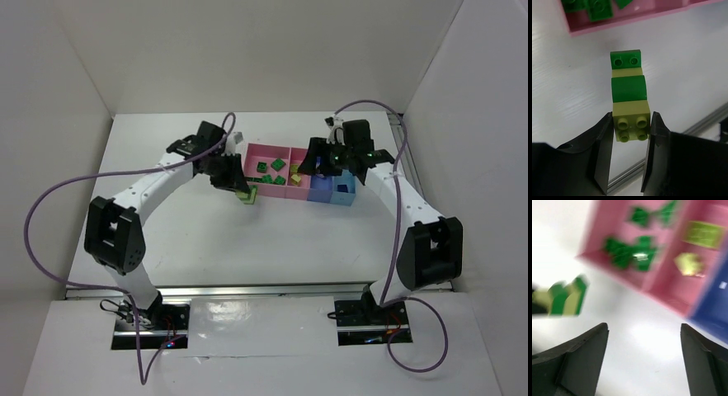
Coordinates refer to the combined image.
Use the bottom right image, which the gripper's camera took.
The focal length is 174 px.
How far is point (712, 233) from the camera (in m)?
0.25
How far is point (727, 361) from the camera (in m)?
0.07
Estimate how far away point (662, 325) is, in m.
0.33
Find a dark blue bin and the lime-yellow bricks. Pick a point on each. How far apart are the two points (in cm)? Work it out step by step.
Dark blue bin: pixel (726, 301), depth ≈ 27.0 cm
Lime-yellow bricks: pixel (704, 234), depth ≈ 25.9 cm
Gap in the image plane ≈ 10.8 cm
Depth gap = 27.0 - 25.9 = 1.1 cm
Straight-line distance = √(gap in the image plane² + depth gap²) = √(10.8² + 1.1²) = 10.9 cm
